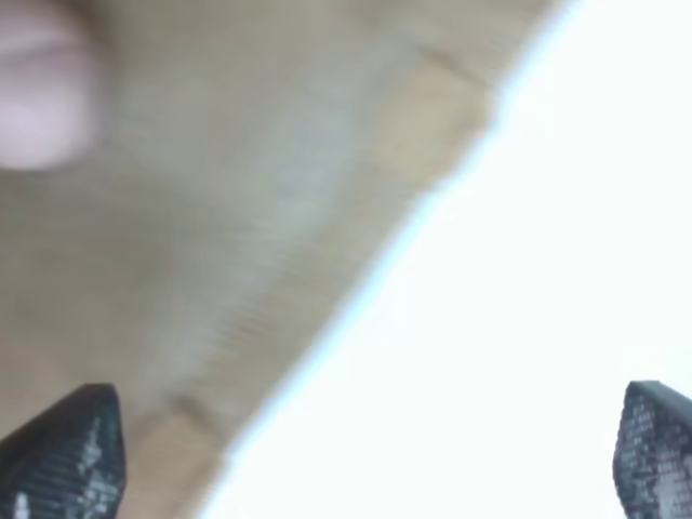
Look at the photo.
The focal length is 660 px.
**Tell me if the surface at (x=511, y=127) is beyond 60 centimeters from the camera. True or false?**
False

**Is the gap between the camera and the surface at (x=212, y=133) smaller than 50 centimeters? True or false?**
True

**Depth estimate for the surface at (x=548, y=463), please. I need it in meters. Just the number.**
0.28

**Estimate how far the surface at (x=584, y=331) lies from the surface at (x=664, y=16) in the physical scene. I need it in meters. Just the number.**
0.13

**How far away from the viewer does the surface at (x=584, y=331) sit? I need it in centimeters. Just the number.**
27

